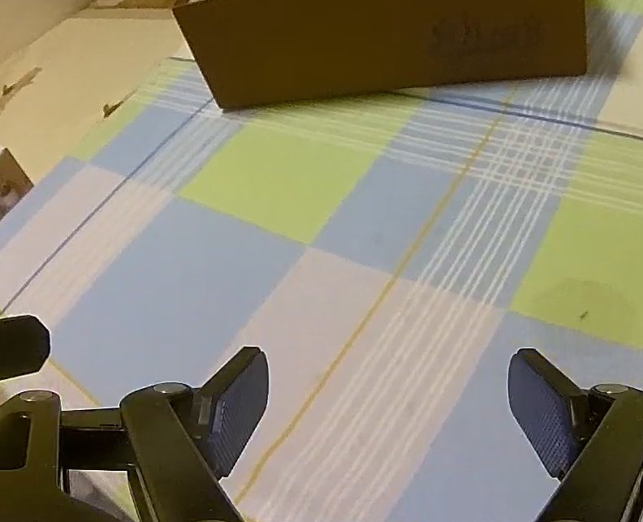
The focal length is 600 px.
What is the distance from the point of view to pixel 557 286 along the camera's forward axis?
13.47 inches

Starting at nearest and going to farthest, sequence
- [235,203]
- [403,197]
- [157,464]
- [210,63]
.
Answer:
[157,464] → [403,197] → [235,203] → [210,63]

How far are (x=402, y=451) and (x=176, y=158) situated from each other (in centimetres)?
35.1

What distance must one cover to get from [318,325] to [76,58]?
1445 mm

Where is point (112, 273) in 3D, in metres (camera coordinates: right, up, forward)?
(-0.166, -0.012, 0.463)

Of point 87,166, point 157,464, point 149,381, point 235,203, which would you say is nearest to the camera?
point 157,464

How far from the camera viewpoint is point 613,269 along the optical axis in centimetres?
33.5

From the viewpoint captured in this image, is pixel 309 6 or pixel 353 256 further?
pixel 309 6

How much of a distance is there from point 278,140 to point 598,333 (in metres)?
0.314

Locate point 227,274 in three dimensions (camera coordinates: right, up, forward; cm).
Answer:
(-6.6, -1.0, 42.6)

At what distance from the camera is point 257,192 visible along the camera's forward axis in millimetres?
478

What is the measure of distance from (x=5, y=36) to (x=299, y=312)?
176.8cm

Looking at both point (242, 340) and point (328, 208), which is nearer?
point (242, 340)

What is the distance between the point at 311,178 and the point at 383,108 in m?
0.094

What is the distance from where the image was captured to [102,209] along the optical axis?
52.4 cm

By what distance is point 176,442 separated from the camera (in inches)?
3.20

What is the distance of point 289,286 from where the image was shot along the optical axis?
0.403m

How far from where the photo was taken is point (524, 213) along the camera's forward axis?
38.4 cm

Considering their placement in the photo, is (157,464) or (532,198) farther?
(532,198)

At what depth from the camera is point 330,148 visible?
48.8cm

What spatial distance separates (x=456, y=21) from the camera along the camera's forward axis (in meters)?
0.438

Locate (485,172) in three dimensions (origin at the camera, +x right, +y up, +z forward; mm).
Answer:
(117, 63, 419)

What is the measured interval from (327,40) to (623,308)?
12.43 inches
